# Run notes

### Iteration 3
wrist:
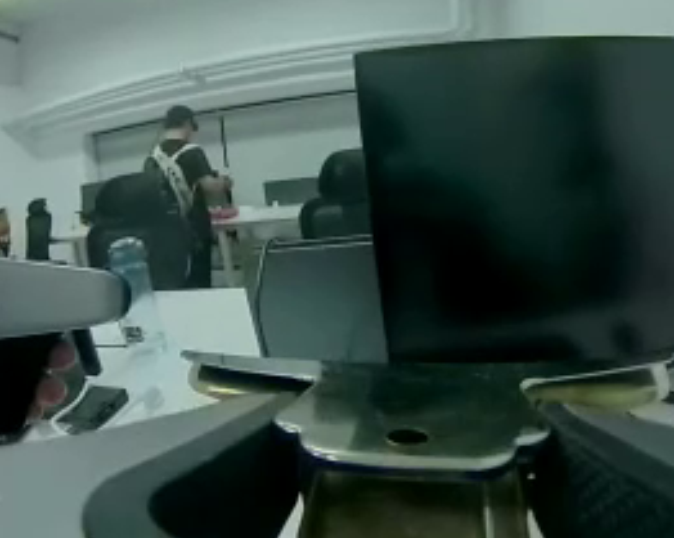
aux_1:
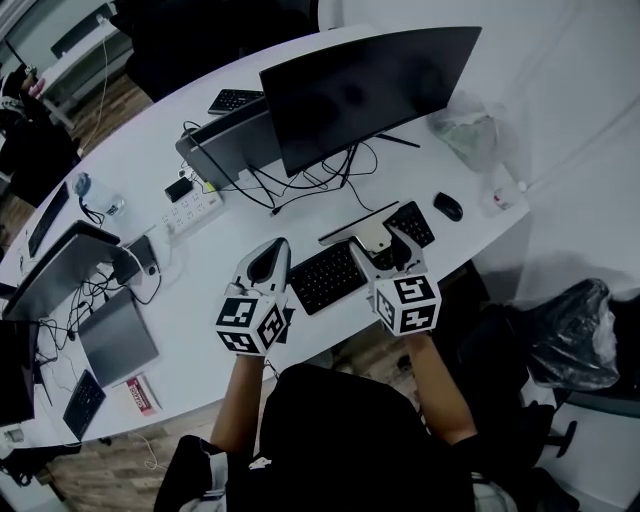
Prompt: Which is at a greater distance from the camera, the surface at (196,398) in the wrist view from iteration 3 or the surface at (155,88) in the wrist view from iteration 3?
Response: the surface at (155,88) in the wrist view from iteration 3

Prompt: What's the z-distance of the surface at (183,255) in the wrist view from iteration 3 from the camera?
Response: 1.43m


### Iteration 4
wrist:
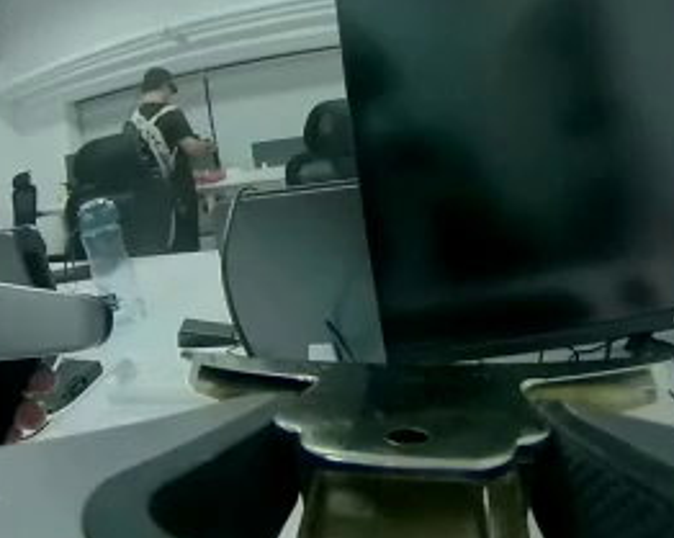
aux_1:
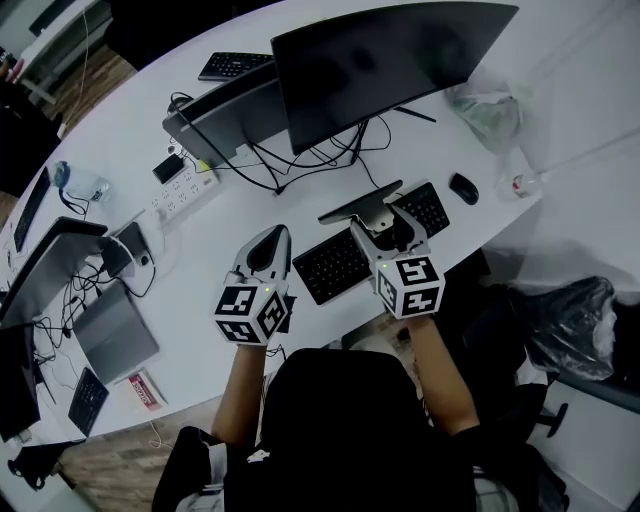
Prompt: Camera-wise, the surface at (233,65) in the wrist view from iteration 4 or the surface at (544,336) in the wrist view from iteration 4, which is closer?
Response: the surface at (544,336) in the wrist view from iteration 4

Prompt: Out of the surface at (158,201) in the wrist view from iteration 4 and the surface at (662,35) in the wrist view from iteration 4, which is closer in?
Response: the surface at (662,35) in the wrist view from iteration 4

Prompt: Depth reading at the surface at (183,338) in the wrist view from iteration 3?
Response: 0.95m

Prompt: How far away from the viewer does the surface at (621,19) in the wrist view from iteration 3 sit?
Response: 1.00m

